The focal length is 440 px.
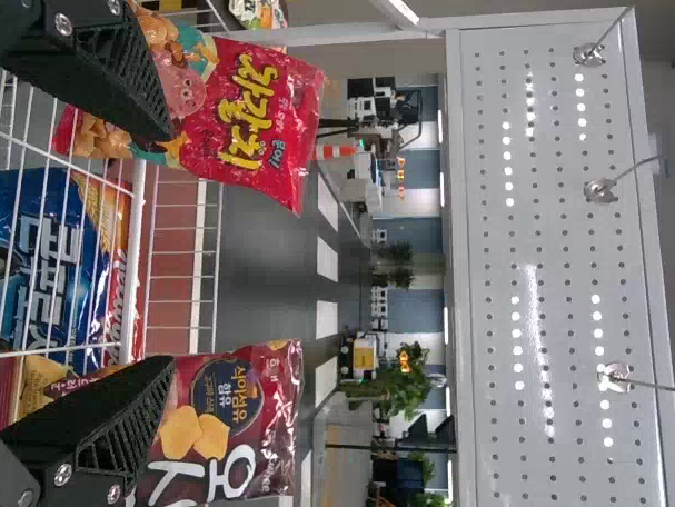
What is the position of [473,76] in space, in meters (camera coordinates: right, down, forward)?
(0.142, -0.186, 0.451)

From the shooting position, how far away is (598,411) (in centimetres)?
39.0

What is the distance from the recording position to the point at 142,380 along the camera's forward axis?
0.14 metres

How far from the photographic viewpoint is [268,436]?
0.42 metres

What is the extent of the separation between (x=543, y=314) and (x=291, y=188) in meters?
0.28

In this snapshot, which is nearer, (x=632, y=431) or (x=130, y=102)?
(x=130, y=102)

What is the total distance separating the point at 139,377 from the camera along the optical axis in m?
0.14

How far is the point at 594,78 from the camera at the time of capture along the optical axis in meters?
0.43

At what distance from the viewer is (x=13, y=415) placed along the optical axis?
1.099 feet

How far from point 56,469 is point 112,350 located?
0.41m

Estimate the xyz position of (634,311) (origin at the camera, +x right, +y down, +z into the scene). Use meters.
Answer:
(0.277, 0.055, 0.401)

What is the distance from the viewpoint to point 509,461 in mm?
393

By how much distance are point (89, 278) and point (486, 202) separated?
0.40 meters

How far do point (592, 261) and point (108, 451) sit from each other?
42.6cm

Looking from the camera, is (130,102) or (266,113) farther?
(266,113)

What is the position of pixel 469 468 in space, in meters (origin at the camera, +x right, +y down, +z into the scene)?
(0.120, 0.195, 0.395)

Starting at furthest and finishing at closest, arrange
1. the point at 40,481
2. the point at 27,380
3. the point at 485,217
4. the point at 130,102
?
the point at 485,217 > the point at 27,380 > the point at 130,102 > the point at 40,481

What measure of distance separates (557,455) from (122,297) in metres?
0.46

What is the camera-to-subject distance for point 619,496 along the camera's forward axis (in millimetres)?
380

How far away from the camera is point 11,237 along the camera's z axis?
1.277 feet

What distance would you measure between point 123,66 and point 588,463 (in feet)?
1.49

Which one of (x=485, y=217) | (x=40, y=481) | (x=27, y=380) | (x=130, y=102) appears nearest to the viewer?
(x=40, y=481)
